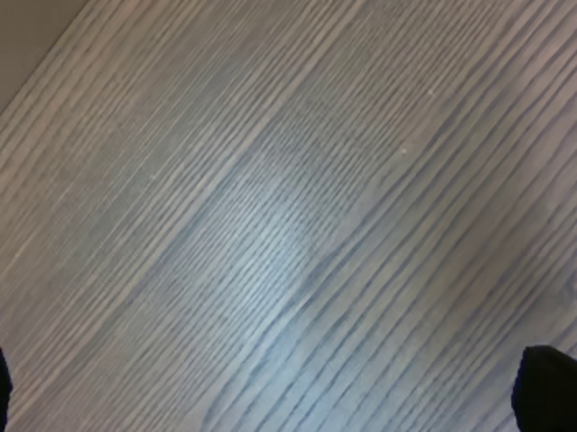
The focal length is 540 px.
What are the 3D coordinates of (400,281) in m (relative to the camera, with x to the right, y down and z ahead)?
(0.068, 0.040, 0.338)

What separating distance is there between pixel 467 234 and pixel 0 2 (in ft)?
1.076

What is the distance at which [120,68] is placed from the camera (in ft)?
1.215

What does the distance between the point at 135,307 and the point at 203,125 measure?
5.21 inches

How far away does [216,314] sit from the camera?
352 mm

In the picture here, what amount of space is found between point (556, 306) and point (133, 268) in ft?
0.871

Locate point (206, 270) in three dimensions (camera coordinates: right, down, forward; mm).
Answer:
(-55, 36, 355)

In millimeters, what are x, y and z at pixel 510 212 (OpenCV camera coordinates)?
(133, -2, 332)

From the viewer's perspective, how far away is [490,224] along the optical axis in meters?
0.333

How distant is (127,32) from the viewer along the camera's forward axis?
371 mm

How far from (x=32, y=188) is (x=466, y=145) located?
0.984ft

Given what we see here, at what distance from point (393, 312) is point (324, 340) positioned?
46 mm

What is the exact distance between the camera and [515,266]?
33.0cm

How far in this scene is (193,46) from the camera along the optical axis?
364 mm

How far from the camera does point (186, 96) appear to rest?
36.3cm

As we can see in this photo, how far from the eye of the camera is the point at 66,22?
373 mm

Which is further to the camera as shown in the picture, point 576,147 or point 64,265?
point 64,265

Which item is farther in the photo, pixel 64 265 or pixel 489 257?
pixel 64 265

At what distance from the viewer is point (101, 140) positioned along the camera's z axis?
0.370m

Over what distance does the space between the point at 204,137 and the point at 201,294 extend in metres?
0.106

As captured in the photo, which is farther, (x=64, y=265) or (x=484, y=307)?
(x=64, y=265)
